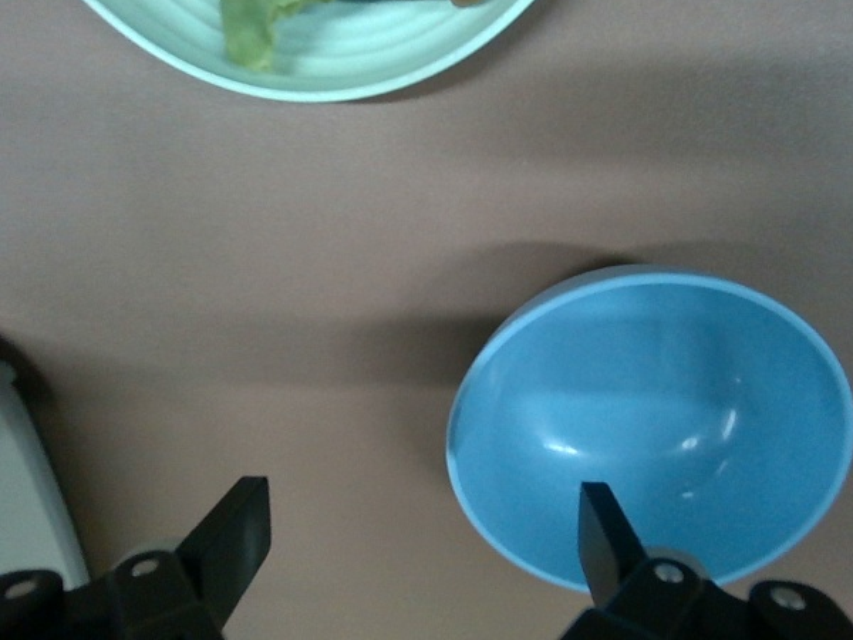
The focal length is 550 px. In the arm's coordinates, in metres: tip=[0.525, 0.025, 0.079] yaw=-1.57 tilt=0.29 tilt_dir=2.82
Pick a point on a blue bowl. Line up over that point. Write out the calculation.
Blue bowl: at (674, 387)
Spot straight below the gripper: (454, 371)
Error right in the picture ≈ 0.096 m
Error up in the picture ≈ -0.003 m
Picture right, in the arm's axes = (cos(yaw), sin(yaw)) = (cos(-1.57), sin(-1.57)) = (0.001, -1.000)
Picture up, in the arm's axes = (-sin(yaw), cos(yaw)) = (1.000, 0.001)
Move = error right × picture right + error up × picture up = 0.096 × (0.001, -1.000) + (-0.003) × (1.000, 0.001) = (-0.003, -0.096) m
New position = tip + move = (0.525, 0.025) + (-0.003, -0.096) = (0.522, -0.071) m
Distance to move = √((-0.003)² + (-0.096)²) = 0.096 m
Already lined up (within 0.02 m)? 0.096 ≥ 0.02, so no
